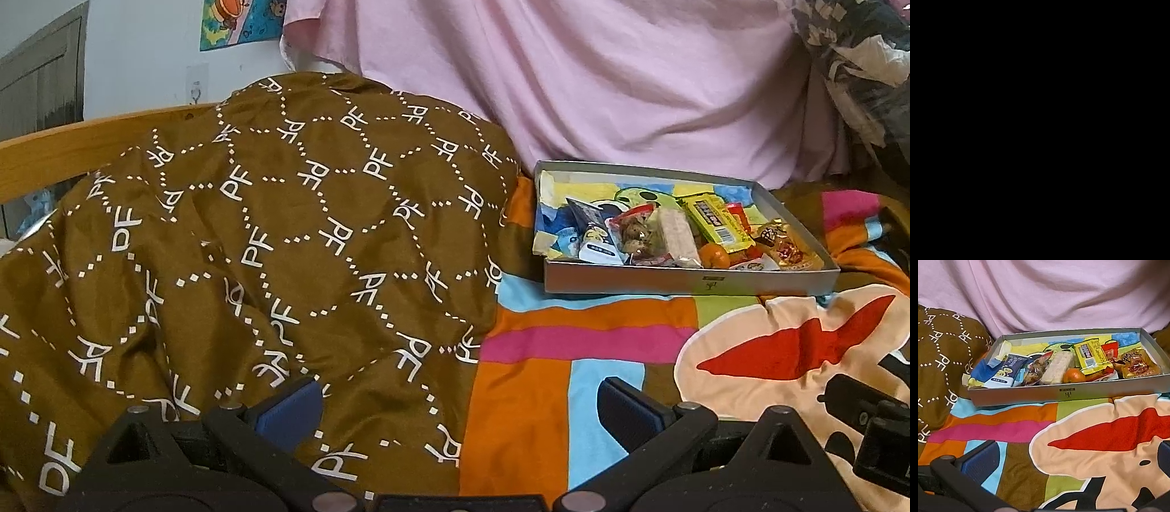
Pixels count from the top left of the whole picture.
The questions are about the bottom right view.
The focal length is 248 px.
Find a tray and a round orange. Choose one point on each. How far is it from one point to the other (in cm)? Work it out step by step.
Tray: pixel (1073, 393), depth ~ 38.6 cm
Round orange: pixel (1074, 375), depth ~ 39.4 cm
Gap in the image plane ~ 2.9 cm
Depth gap = 39.4 - 38.6 = 0.8 cm
Distance = sqrt(gap in the image plane**2 + depth gap**2) = sqrt(2.9**2 + 0.8**2) = 3.0 cm
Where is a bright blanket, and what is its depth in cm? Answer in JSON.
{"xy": [1143, 434], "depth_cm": 32.8}
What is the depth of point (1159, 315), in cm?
60.7
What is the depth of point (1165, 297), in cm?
61.3
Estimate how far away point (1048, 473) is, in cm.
30.2
